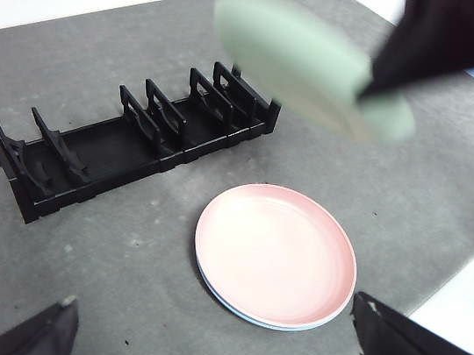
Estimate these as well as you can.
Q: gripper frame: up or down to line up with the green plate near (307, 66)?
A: up
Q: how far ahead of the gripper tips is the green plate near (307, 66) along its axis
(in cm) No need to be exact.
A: approximately 19 centimeters
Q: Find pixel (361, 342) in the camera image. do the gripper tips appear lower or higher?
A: higher
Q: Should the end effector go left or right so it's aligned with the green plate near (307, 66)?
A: right
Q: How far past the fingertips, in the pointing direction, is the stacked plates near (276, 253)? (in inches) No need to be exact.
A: approximately 14 inches
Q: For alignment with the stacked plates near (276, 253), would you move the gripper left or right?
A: right
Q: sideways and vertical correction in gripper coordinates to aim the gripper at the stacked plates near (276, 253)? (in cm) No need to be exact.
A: right: 7 centimeters, down: 16 centimeters
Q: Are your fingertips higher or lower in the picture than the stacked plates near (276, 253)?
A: lower
